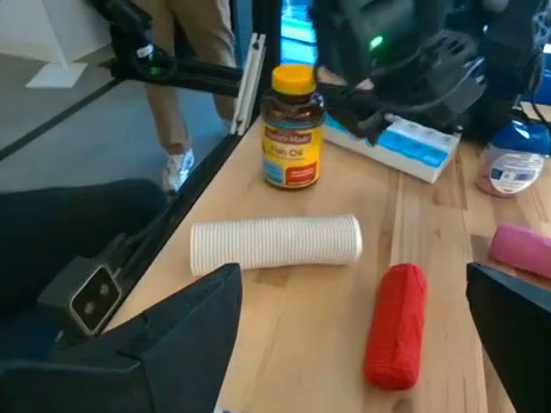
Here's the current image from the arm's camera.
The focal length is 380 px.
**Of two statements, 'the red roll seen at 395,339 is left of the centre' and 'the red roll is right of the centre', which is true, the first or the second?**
the second

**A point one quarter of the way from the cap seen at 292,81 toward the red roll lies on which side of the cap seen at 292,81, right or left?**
right

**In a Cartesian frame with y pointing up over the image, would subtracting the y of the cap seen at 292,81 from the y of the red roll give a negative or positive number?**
negative

